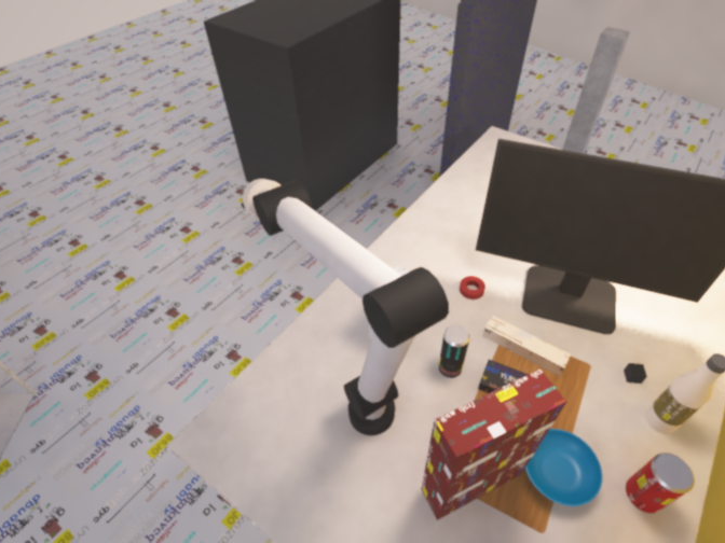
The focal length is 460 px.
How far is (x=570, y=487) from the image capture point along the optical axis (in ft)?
2.79

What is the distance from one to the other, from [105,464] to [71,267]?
1042 millimetres

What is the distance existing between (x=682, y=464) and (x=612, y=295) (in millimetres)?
475

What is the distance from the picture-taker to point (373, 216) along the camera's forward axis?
2406 millimetres

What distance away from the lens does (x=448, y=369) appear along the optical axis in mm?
987

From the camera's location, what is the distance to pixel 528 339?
102.9 centimetres

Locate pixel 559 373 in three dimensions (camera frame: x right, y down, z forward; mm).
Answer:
(431, 223, 1000)

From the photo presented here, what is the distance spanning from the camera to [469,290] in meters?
1.16

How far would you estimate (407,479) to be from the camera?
34.50 inches

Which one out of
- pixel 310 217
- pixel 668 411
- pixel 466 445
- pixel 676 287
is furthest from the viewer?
pixel 676 287

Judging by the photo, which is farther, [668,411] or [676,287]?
[676,287]

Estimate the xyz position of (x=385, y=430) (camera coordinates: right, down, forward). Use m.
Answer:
(0.047, 0.321, 0.935)

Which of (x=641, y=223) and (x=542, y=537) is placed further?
(x=641, y=223)

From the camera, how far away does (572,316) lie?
1.10 meters

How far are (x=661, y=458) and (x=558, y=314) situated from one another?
1.333ft

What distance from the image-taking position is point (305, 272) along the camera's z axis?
7.077 feet

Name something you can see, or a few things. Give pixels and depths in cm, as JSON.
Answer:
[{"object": "block", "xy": [634, 373], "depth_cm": 97.2}, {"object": "box", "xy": [488, 442], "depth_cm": 61.7}, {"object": "bowl", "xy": [565, 469], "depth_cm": 87.1}]

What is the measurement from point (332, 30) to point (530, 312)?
1498 millimetres
